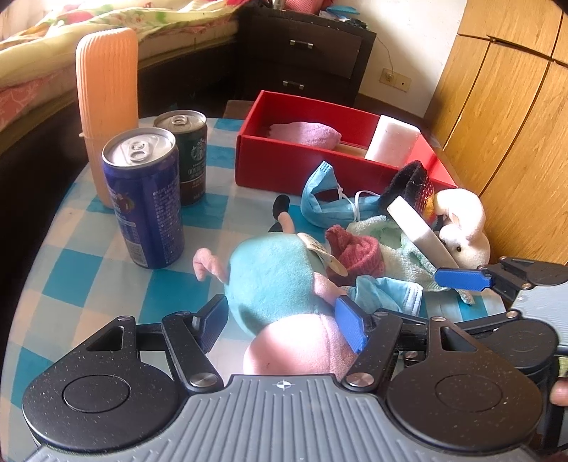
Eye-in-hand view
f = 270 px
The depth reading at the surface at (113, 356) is 2.4 inches.
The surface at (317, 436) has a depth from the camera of 1.7 inches.
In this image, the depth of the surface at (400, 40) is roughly 38.8 inches.
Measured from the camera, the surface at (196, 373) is 2.5 inches away.
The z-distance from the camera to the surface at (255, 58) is 36.2 inches.
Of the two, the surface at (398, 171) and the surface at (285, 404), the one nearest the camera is the surface at (285, 404).
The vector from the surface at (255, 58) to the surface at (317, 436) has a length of 47.1 inches.
